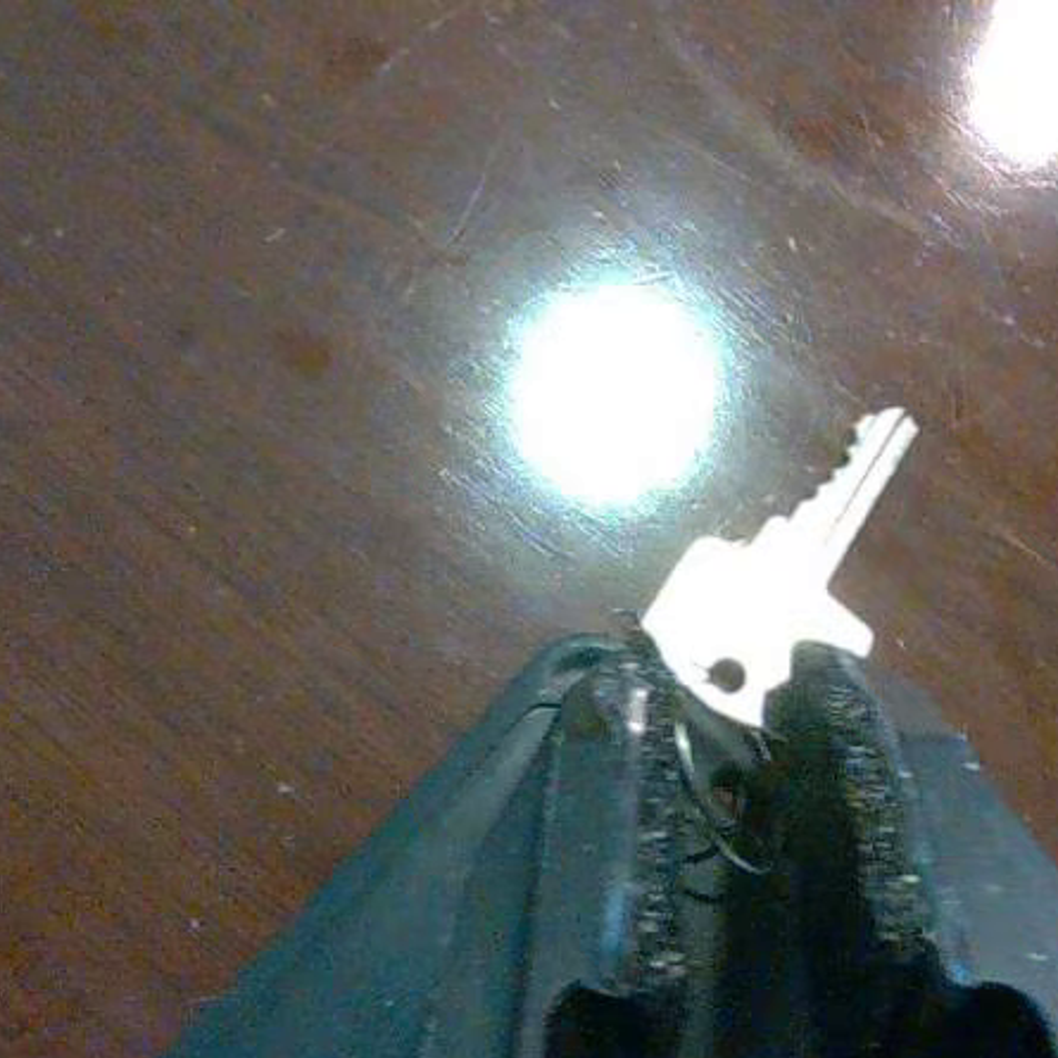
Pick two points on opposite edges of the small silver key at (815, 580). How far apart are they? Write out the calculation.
Physical size ≈ 2.0 cm
Opposite edges: (771, 520), (868, 652)
Size in the image = sqrt((868 - 771)^2 + (652 - 520)^2) = 164 px
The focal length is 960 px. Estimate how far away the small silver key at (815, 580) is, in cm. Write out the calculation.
Distance from the camera = focal length * physical size / size in the image = 960 * 2.0 / 164 = 11.7 cm
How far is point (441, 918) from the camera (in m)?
0.065
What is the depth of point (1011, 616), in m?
0.115
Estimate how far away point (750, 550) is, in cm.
11.6
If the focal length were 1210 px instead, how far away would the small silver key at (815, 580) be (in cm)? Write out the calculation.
Distance from the camera = focal length * physical size / size in the image = 1210 * 2.0 / 164 = 14.8 cm
